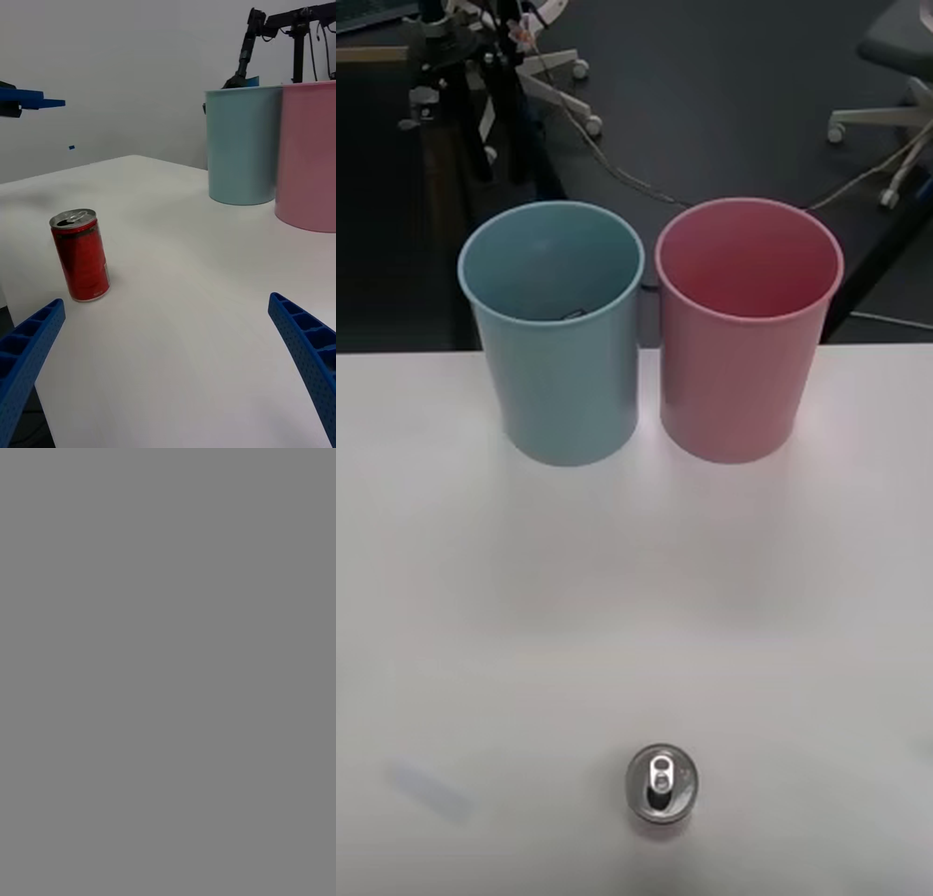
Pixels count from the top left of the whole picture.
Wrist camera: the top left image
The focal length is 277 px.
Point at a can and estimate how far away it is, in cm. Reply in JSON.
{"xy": [80, 254], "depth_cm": 30.5}
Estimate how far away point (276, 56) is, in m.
2.206
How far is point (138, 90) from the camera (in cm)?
161.8
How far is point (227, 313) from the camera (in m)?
0.299
